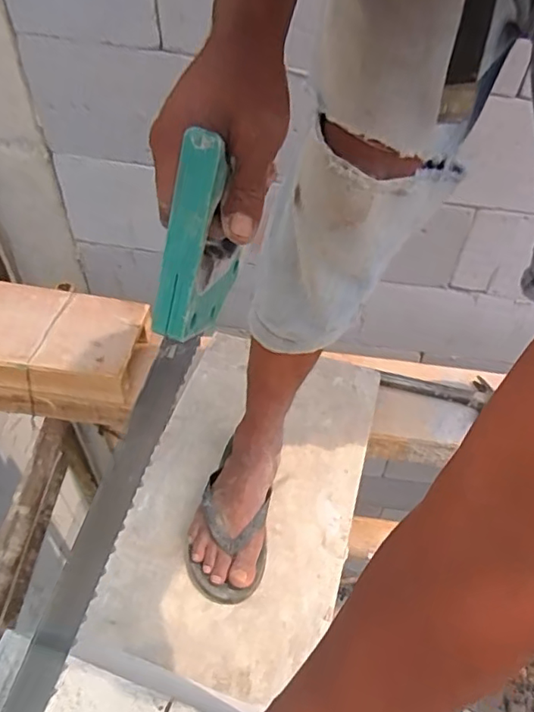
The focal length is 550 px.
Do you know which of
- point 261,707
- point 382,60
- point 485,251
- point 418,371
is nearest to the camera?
point 382,60

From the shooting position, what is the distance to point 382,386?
991 mm

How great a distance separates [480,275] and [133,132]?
2.608ft

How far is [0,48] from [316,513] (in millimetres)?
992

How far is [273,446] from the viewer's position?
2.348ft

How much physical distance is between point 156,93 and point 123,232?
328mm

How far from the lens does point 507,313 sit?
4.434ft

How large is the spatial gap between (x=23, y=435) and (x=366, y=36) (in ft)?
4.757

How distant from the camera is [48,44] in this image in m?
1.085

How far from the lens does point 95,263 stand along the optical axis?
1.359 m

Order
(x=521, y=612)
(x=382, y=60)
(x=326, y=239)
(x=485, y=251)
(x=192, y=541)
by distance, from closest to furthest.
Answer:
(x=521, y=612) → (x=382, y=60) → (x=326, y=239) → (x=192, y=541) → (x=485, y=251)

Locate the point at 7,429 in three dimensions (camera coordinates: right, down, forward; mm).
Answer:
(-706, 214, 1545)

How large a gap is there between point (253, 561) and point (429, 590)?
0.520 m

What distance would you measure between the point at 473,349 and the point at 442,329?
0.106 m

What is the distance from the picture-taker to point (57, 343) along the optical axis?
96.7 centimetres

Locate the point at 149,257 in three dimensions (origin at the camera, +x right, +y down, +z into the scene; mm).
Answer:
(-267, -214, 1353)

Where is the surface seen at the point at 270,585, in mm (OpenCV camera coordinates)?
(6, 299, 679)

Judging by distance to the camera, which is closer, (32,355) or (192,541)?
(192,541)

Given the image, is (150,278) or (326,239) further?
(150,278)

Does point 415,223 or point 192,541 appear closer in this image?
point 415,223

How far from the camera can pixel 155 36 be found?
105.1 cm

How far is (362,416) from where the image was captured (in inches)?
35.36

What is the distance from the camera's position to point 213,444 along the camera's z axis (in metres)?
0.838
